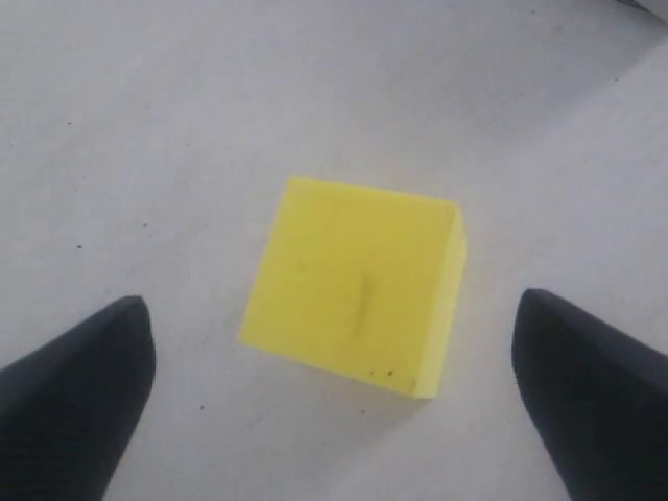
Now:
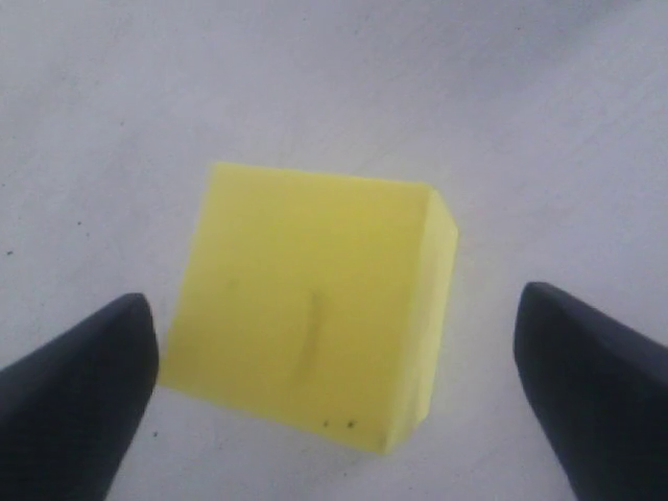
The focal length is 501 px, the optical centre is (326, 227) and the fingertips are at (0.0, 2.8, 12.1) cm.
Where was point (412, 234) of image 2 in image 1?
[441, 238]
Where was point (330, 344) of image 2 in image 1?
[376, 315]
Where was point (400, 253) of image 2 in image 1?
[431, 251]
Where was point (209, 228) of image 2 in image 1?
[285, 225]
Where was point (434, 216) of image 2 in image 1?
[456, 228]
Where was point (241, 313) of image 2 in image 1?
[308, 289]
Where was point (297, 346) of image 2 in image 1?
[351, 315]
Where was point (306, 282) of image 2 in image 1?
[359, 268]
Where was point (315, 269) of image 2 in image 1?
[367, 260]
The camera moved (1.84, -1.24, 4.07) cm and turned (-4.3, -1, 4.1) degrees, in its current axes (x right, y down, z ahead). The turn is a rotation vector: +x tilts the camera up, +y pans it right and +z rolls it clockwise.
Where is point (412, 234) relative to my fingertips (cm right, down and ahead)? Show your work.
Same point in image 1: (441, 238)
Lens distortion: small
Corrected for the turn = (441, 238) rotated by (4.3, 1, -4.1) degrees = (450, 192)
Disparity in y = 192 - 234 = -42 px
Pixels from centre = 192 - 227 = -35 px
Depth = (focal length * move down - pixels from centre * move ahead) / disparity = (501 * (-1.24) - (-35) * 4.07) / (-42) = (-621.24 - (-142.45)) / (-42) = -478.79 / (-42) = 11.4 cm
Right of the camera = (x - centre x) * depth / focal length = (412 - 326) * 11.4 / 501 = 2.0 cm
Down from the camera = (y - centre y) * depth / focal length = (234 - 227) * 11.4 / 501 = 0.2 cm
Offset = (right, down, depth) - fingertips = (2.0, 0.2, 11.4) - (0.0, 2.8, 12.1) = (2.0, -2.6, -0.7) cm
Between the fingers? no
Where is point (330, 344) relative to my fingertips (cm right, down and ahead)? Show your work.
Same point in image 1: (376, 315)
Lens distortion: small
Corrected for the turn = (376, 315) rotated by (4.3, 1, -4.1) degrees = (389, 273)
Disparity in y = 273 - 344 = -71 px
Pixels from centre = 273 - 227 = 46 px
Depth = (focal length * move down - pixels from centre * move ahead) / disparity = (501 * (-1.24) - 46 * 4.07) / (-71) = (-621.24 - 187.22) / (-71) = -808.46 / (-71) = 11.4 cm
Right of the camera = (x - centre x) * depth / focal length = (330 - 326) * 11.4 / 501 = 0.1 cm
Down from the camera = (y - centre y) * depth / focal length = (344 - 227) * 11.4 / 501 = 2.7 cm
Offset = (right, down, depth) - fingertips = (0.1, 2.7, 11.4) - (0.0, 2.8, 12.1) = (0.1, -0.1, -0.7) cm
Between the fingers? yes
